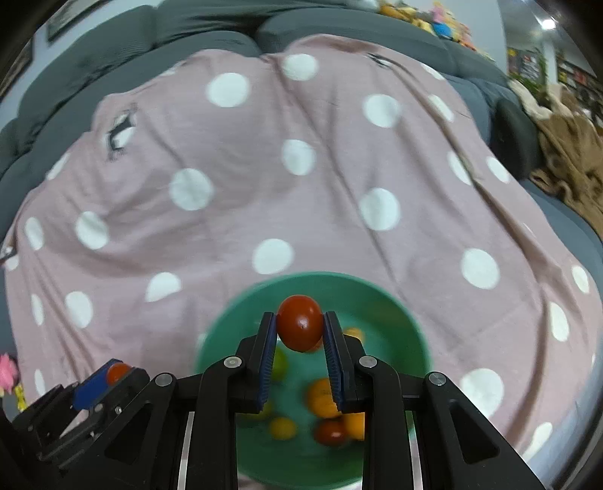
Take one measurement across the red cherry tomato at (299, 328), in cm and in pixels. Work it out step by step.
Actual size ≈ 3.0 cm
Edge pixels: (298, 351), (301, 294)
Apparent size = sqrt((301 - 298)^2 + (351 - 294)^2) = 57 px
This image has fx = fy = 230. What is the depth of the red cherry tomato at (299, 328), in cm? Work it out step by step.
Depth = focal length * actual size / apparent size = 230 * 3.0 / 57 = 12.1 cm
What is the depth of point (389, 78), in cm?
33.4
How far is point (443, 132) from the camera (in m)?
0.326
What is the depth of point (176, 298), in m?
0.316
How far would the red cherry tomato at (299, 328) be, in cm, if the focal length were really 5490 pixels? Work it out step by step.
Depth = focal length * actual size / apparent size = 5490 * 3.0 / 57 = 288.9 cm
